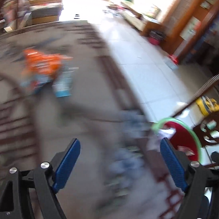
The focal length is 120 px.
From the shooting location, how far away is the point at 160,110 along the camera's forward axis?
4.314 feet

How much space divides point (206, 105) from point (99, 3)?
3985mm

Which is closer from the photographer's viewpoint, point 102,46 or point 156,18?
point 102,46

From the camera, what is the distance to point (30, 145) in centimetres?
18.7

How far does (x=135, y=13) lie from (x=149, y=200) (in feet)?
9.79

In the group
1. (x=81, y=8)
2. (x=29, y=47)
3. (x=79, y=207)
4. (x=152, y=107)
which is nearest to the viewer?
(x=79, y=207)

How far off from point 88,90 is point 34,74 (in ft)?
0.41

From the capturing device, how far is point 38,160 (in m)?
0.18

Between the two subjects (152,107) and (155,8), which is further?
(155,8)

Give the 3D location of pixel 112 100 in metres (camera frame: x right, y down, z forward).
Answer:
(0.006, -0.021, 0.277)

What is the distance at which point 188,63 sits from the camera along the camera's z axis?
6.882ft

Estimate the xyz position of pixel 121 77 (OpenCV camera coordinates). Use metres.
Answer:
(0.030, -0.085, 0.319)

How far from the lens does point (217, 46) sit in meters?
1.85

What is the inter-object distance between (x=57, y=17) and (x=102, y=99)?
1.98 meters

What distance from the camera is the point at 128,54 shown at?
5.468 feet

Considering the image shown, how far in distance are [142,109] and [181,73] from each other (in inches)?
81.37

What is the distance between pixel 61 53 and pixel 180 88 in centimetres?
178.6

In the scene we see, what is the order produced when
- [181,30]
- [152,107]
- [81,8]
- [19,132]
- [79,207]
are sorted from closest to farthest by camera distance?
[79,207]
[19,132]
[152,107]
[181,30]
[81,8]

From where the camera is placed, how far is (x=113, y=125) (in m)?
0.25

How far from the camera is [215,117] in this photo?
0.42 m

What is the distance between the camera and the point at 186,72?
6.363ft

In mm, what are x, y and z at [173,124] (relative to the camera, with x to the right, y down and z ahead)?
(235, 56, 413)
